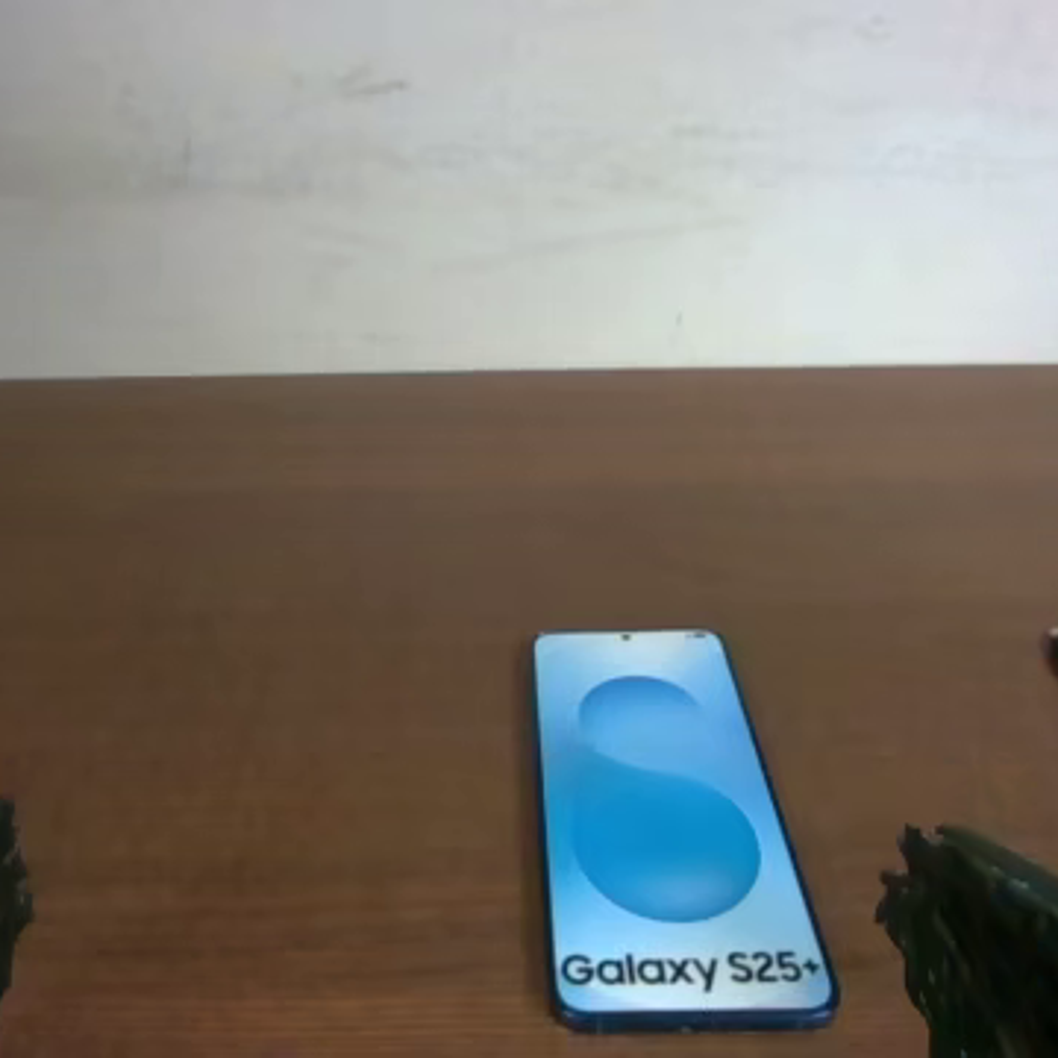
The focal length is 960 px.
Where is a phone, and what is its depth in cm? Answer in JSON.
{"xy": [686, 944], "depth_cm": 26.3}
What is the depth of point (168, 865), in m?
0.30
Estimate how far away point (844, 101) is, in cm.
53.7
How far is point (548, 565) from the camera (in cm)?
43.3
